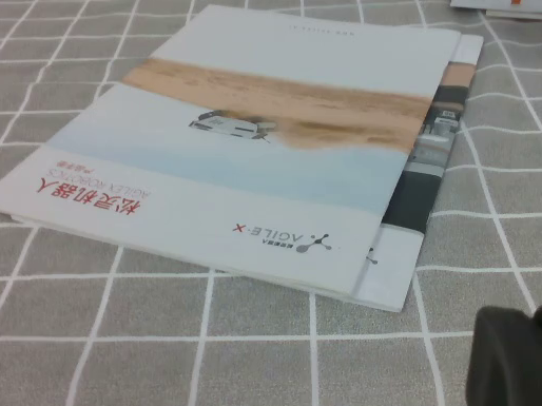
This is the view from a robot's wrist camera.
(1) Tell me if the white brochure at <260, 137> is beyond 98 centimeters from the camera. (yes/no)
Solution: No
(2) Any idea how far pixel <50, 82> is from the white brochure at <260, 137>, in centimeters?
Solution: Approx. 19 centimeters
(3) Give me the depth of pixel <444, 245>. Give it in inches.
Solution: Approx. 13 inches
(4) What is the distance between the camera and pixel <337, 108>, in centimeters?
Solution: Approx. 43 centimeters
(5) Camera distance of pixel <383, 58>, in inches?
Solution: Approx. 19 inches
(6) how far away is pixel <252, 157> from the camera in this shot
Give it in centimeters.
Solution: Approx. 39 centimeters
